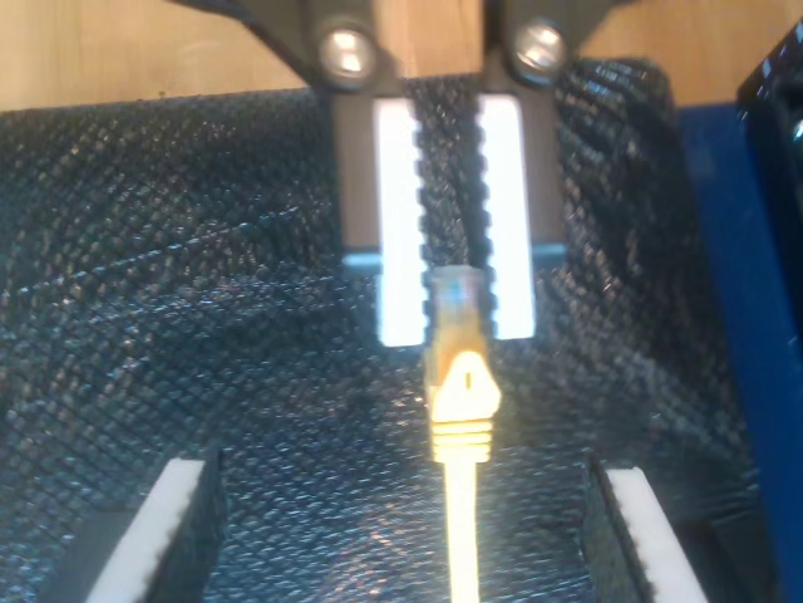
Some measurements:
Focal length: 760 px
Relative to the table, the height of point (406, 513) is 6 centimeters.
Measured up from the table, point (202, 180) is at 9 centimeters.
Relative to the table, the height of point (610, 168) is 6 centimeters.
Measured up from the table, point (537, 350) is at 6 centimeters.
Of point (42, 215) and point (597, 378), point (597, 378) is lower.
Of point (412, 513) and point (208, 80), point (412, 513) is higher.
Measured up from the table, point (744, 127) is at 0 centimeters.
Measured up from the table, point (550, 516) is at 5 centimeters.
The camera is 54 centimeters above the table.
